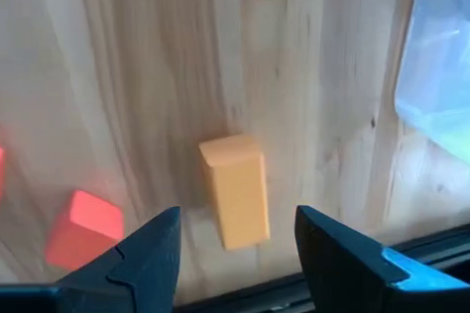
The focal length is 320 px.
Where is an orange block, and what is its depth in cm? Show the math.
Pixel: (234, 191)
Edge pixels: (227, 137), (253, 245)
Apparent size = √((253 − 227)² + (245 − 137)²) = 111 px
Physical size ≈ 6.5 cm
Depth = focal length × physical size / apparent size = 320 × 6.5 / 111 = 18.7 cm
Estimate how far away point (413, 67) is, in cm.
20.7
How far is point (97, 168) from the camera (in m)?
0.184
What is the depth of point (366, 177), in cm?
24.0
